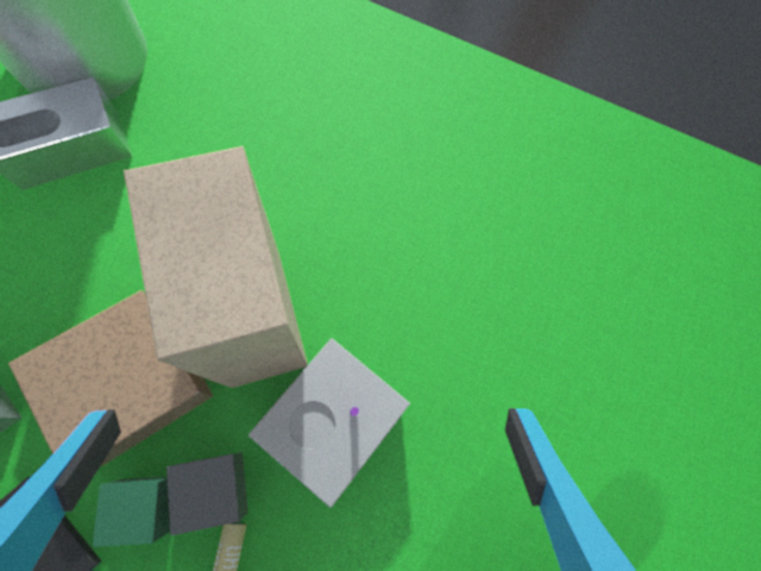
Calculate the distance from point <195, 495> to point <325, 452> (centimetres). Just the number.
8
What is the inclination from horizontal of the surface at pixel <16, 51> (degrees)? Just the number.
89
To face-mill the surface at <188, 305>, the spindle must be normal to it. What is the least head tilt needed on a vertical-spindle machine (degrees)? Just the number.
0
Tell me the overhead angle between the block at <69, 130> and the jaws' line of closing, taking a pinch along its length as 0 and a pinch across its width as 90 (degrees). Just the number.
23
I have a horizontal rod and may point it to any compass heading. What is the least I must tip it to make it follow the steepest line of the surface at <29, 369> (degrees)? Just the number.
0
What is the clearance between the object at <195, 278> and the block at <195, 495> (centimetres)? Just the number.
4
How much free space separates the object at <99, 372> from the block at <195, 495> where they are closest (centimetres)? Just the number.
3
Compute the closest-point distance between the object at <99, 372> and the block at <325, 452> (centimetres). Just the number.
4
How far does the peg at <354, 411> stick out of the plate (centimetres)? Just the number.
3
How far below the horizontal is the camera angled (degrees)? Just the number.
73
